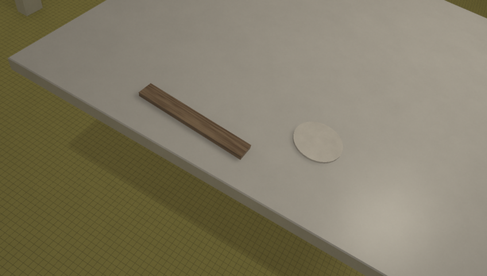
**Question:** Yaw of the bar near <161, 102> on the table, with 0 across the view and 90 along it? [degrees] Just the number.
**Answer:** 32

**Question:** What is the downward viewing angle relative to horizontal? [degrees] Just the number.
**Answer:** 49

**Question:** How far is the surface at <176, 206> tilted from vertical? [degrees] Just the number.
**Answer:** 90

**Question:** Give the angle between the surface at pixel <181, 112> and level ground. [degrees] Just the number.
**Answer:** 0

